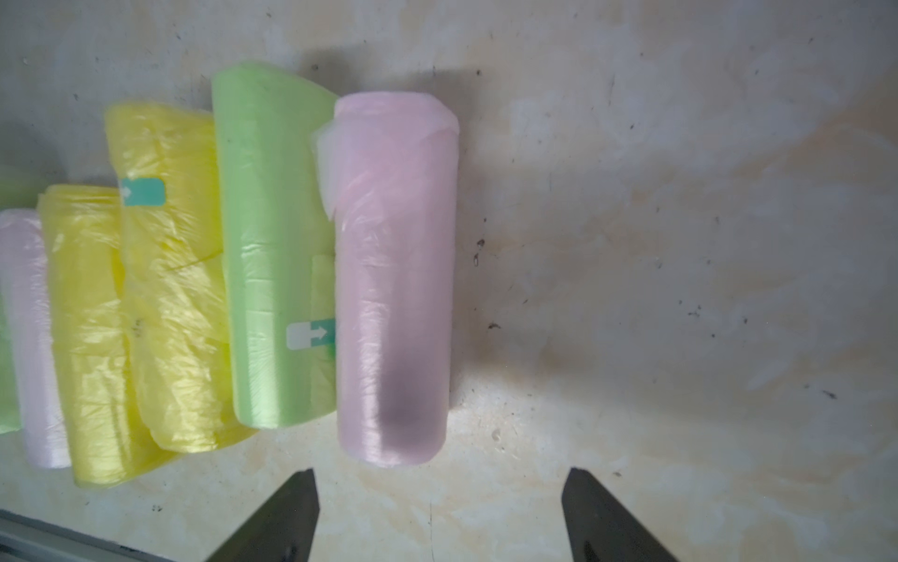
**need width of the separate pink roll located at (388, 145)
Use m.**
I'd estimate 0.044 meters.

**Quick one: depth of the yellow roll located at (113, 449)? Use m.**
The depth is 0.148 meters.

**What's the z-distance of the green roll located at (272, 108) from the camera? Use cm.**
11.0 centimeters, roughly.

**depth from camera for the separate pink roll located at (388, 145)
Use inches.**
It's 4.3 inches away.

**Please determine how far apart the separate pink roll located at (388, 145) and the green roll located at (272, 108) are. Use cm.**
Approximately 4.3 centimeters.

